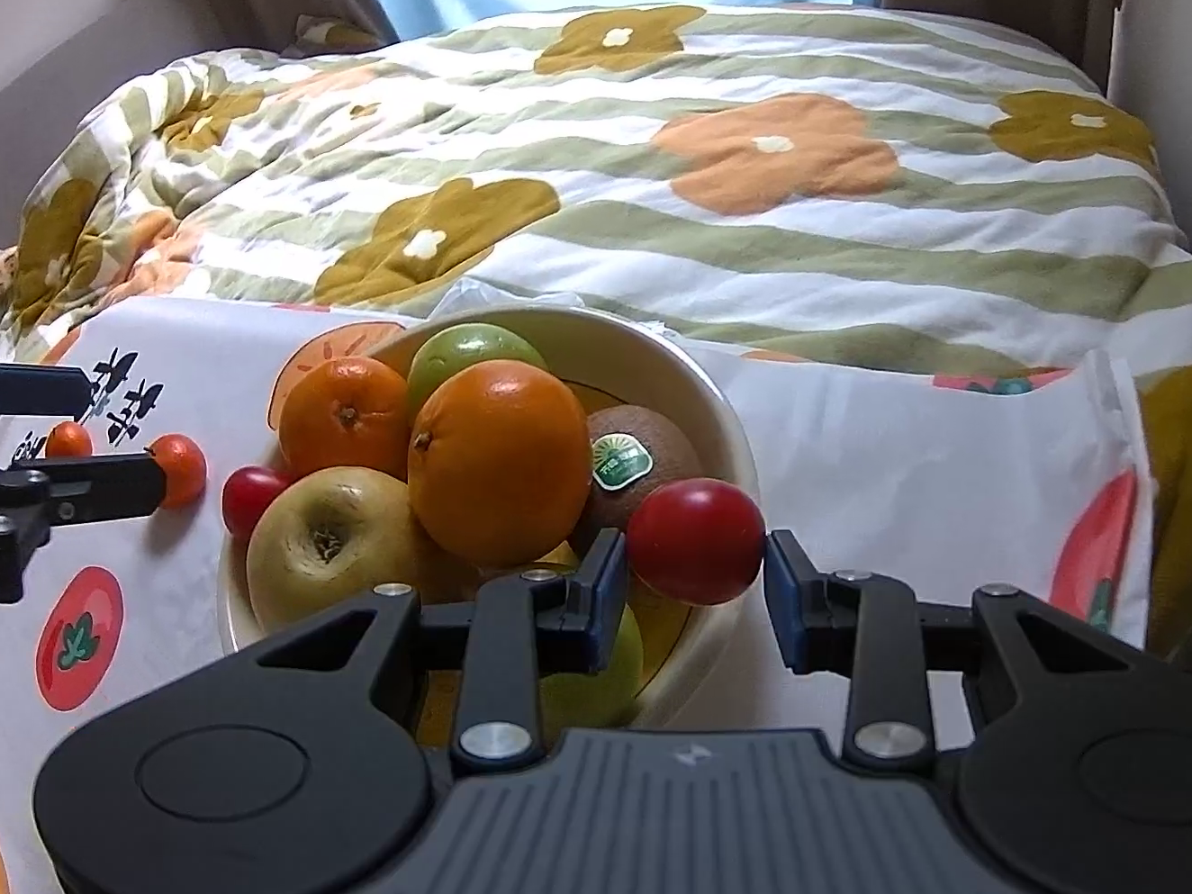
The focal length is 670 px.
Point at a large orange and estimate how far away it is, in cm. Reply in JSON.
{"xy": [499, 465], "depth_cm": 17.4}
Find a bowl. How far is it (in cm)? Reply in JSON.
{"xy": [609, 359], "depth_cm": 26.4}
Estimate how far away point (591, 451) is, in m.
0.19
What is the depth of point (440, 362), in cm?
23.3
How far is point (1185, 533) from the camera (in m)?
0.39
